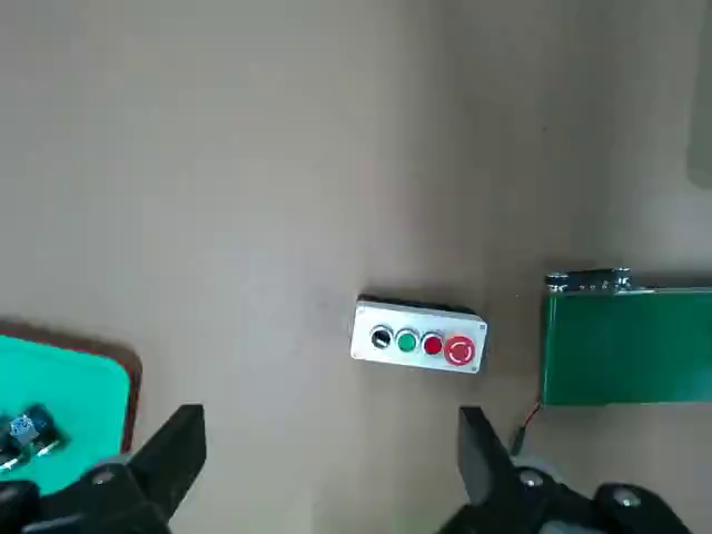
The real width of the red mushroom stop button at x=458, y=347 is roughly 38 mm.
